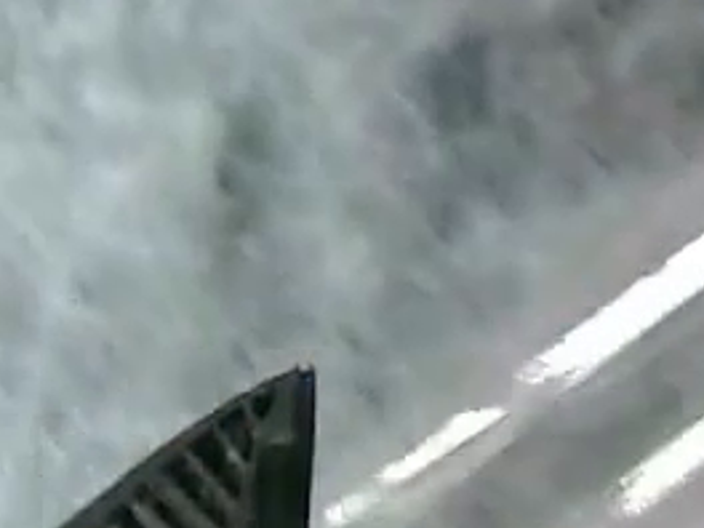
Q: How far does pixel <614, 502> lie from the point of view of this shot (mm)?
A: approximately 177mm
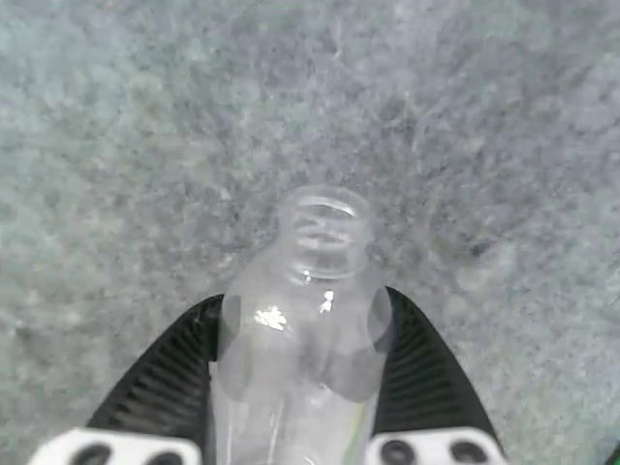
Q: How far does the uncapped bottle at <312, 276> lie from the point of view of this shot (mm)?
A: approximately 138mm
